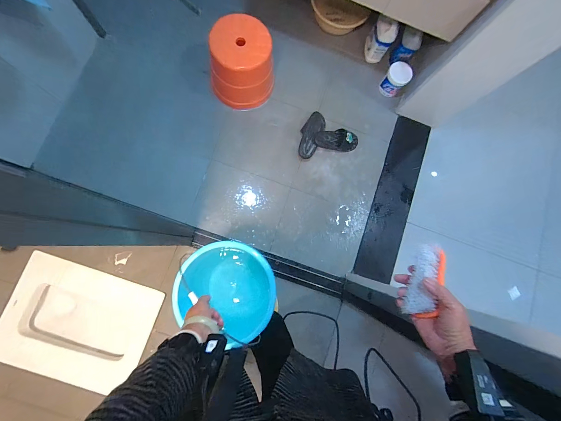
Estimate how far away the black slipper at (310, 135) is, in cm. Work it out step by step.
Opposite edges: (320, 113), (301, 158)
Real span across the view: about 23.9 cm
Span in the image = sqrt((320 - 301)^2 + (158 - 113)^2) = 49 px
Focal length: about 260 px
Depth = focal length * real span / span in the image = 260 * 23.9 / 49 = 126.8 cm
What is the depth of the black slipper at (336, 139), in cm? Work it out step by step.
Opposite edges: (314, 140), (358, 140)
Real span across the view: about 21.5 cm
Span in the image = 358 - 314 = 44 px
Depth = focal length * real span / span in the image = 260 * 21.5 / 44 = 127.0 cm
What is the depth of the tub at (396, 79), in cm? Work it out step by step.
Opposite edges: (406, 62), (386, 97)
Real span across the view: about 19.9 cm
Span in the image = sqrt((406 - 386)^2 + (97 - 62)^2) = 40 px
Depth = focal length * real span / span in the image = 260 * 19.9 / 40 = 129.3 cm
